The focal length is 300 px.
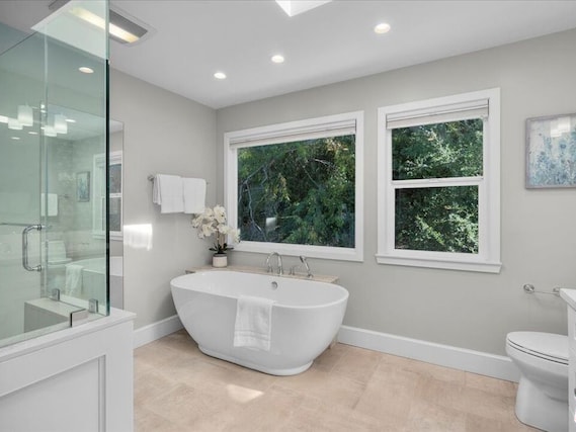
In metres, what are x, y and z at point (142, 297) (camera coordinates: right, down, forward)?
(-1.42, 0.80, 3.01)

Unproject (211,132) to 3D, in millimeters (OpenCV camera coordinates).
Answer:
(-937, -1031, 3734)

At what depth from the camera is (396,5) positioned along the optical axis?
71.6 inches

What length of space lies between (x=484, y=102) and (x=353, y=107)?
3.52ft

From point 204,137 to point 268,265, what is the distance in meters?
1.73

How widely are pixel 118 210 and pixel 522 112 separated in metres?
3.45

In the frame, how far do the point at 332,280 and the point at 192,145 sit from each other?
2.18m

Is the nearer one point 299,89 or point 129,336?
point 129,336

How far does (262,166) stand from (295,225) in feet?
2.75

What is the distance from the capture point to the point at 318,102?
304 cm

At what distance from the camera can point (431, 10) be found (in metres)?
1.86

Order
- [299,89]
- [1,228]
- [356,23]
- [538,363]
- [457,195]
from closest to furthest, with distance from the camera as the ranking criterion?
[1,228], [538,363], [356,23], [457,195], [299,89]

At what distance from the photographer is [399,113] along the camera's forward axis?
2634 mm

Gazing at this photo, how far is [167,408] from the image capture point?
2002 mm

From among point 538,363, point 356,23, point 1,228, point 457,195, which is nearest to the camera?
point 1,228

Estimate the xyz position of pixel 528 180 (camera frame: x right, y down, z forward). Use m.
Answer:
(1.77, -0.26, 2.13)

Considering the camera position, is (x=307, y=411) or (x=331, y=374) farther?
(x=331, y=374)

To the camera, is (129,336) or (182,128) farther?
(182,128)

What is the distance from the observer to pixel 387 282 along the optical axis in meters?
2.71

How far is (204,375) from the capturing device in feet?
7.81

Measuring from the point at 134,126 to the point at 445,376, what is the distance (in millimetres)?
3463

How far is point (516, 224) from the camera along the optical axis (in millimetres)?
2196

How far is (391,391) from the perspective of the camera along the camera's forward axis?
213 cm
